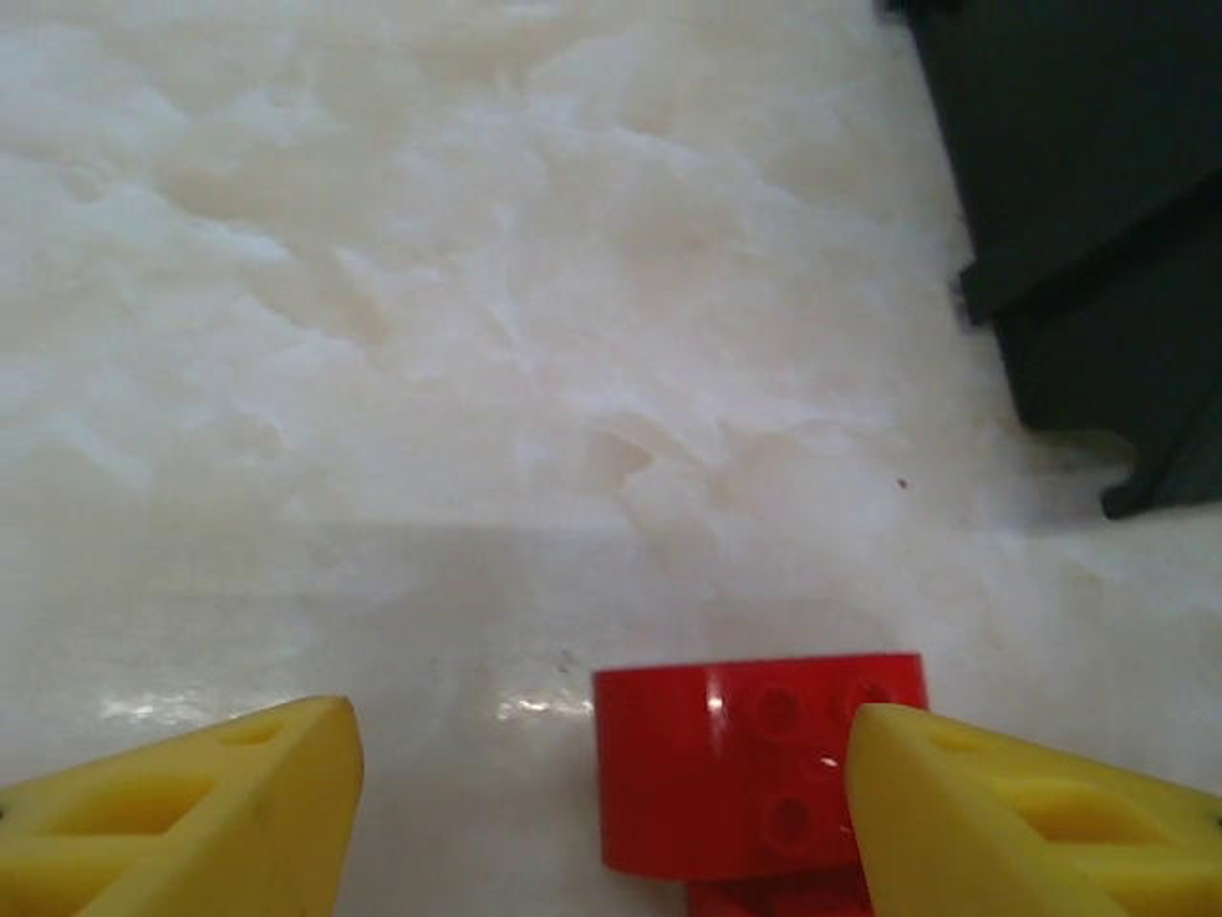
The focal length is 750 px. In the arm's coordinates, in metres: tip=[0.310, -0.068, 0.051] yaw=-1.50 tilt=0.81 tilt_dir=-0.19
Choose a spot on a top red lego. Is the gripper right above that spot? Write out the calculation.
Top red lego: pixel (718, 755)
Going straight down, the gripper lands at: (542, 732)
Gap right in the picture ≈ 0.024 m
Gap up in the picture ≈ -0.003 m
Picture right, in the arm's axes = (cos(yaw), sin(yaw)) = (cos(-1.50), sin(-1.50)) = (0.071, -0.997)
Picture up, in the arm's axes = (-sin(yaw), cos(yaw)) = (0.997, 0.071)
Move = gap right × picture right + gap up × picture up = 0.024 × (0.071, -0.997) + (-0.003) × (0.997, 0.071) = (-0.001, -0.024) m
Target = tip + move = (0.310, -0.068) + (-0.001, -0.024) = (0.309, -0.092) m
Length of the move = √((-0.001)² + (-0.024)²) = 0.024 m
Lined up (within 0.02 m)? 0.024 ≥ 0.02, so no
